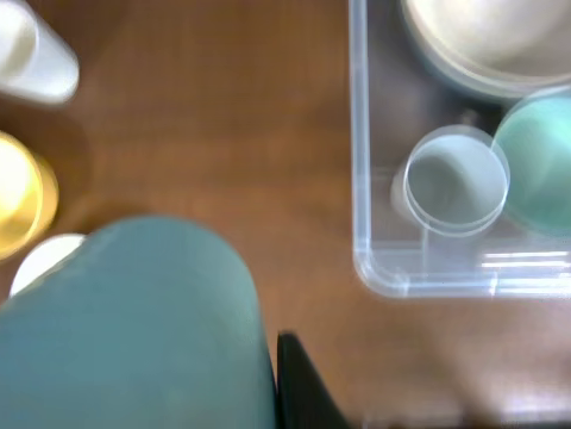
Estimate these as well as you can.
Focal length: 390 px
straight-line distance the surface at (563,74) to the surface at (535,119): 0.055 m
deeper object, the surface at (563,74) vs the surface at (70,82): the surface at (70,82)
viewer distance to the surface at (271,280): 0.395 m
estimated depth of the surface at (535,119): 0.371 m
